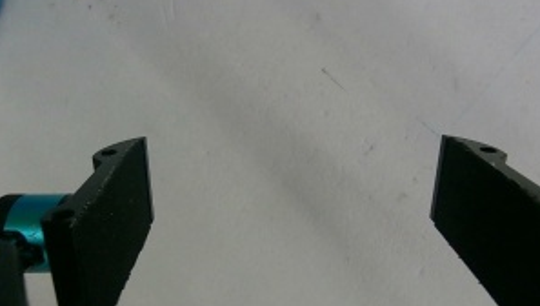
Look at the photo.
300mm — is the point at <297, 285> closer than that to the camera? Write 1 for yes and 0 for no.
1
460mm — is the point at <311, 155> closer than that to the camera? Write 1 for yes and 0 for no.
1
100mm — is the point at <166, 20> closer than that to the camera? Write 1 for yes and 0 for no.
0
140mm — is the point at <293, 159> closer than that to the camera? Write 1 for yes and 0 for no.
0
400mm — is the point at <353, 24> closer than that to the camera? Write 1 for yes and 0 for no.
1
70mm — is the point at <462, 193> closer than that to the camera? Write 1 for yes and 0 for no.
0
